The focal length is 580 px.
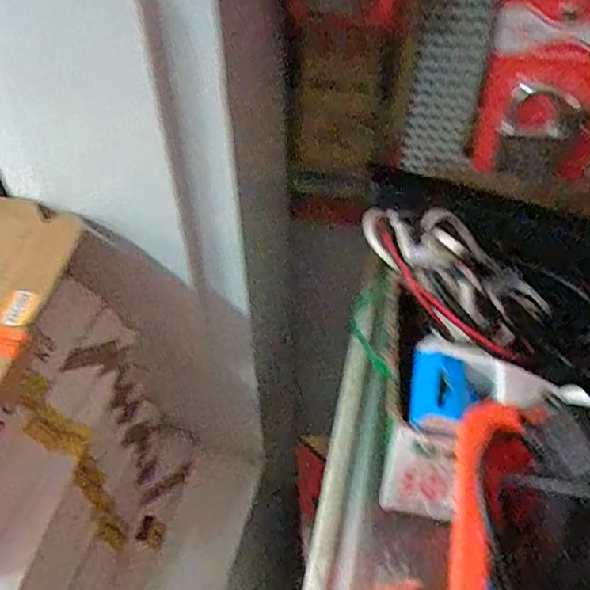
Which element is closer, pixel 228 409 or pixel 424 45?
pixel 424 45

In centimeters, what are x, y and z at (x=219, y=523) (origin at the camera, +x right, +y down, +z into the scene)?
(-9.5, 28.8, 74.9)

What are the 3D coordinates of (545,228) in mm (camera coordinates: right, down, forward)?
(209, -56, 485)

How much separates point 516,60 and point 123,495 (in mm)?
570

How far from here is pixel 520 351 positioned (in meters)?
0.38

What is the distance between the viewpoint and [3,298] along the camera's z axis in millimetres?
420

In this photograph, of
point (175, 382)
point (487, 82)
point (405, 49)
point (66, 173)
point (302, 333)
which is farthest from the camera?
point (302, 333)

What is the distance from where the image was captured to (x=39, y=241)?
0.45 metres

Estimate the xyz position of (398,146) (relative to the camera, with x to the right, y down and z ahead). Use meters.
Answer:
(0.107, -0.152, 0.592)

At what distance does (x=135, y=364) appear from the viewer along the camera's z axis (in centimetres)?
61.3

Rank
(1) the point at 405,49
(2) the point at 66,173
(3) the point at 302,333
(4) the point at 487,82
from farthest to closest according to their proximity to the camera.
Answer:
(3) the point at 302,333
(2) the point at 66,173
(1) the point at 405,49
(4) the point at 487,82

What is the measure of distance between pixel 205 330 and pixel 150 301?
0.248ft

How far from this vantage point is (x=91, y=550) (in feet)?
1.92

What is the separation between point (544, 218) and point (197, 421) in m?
0.45

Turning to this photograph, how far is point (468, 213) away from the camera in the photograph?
1.578 feet

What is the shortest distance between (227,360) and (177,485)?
0.18 m

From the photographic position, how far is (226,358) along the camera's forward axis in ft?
2.18

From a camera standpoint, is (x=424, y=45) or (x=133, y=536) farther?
(x=133, y=536)

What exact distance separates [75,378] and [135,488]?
0.708ft

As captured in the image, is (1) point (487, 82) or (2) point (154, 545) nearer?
(1) point (487, 82)

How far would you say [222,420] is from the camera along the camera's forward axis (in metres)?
0.72

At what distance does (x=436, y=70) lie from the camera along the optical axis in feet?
1.77

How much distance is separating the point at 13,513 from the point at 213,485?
31.9 cm
